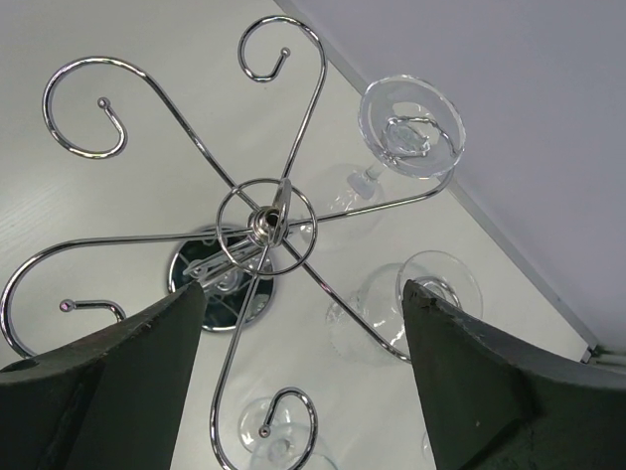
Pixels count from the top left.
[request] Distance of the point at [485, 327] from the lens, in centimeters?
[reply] 9.9 cm
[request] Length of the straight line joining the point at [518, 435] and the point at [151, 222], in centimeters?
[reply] 50.4 cm
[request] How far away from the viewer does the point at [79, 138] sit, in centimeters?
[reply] 49.8 cm
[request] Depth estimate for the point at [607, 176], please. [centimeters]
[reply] 48.2 cm
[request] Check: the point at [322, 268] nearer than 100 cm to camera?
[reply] Yes
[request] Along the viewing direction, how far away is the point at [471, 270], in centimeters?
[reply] 63.0 cm
